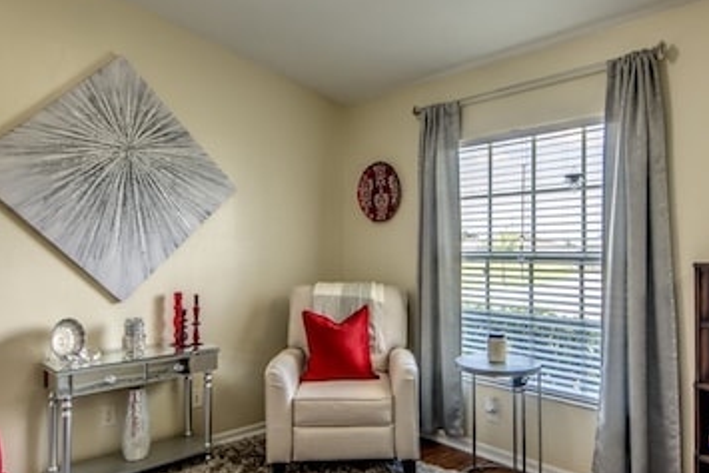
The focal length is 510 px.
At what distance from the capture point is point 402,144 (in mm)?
3672

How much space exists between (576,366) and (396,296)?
1166mm

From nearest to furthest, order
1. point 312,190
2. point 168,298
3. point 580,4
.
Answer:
point 580,4, point 168,298, point 312,190

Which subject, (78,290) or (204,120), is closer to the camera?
(78,290)

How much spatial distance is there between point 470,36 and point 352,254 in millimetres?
1820

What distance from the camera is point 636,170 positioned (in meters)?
2.46

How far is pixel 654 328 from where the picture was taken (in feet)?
7.96

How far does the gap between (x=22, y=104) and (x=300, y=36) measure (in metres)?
1.57

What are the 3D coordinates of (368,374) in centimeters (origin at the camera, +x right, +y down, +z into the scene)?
(8, 83, 308)

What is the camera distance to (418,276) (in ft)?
11.4

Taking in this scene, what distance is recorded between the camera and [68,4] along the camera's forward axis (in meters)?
2.82

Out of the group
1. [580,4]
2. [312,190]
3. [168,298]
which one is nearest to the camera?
[580,4]

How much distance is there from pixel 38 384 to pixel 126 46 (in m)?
1.95

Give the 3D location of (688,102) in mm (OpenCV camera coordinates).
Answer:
(1534, -613, 2396)

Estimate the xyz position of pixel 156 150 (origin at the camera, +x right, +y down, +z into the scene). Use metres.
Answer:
(-1.19, -0.51, 3.10)

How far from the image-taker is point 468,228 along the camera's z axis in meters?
3.32

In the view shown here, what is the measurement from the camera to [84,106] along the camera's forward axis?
2.83 meters

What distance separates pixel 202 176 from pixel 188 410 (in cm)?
147

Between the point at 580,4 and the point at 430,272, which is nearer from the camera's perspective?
the point at 580,4

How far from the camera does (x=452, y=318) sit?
327 cm

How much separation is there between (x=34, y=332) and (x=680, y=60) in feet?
11.4

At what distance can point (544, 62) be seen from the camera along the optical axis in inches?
114

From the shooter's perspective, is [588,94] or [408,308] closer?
[588,94]
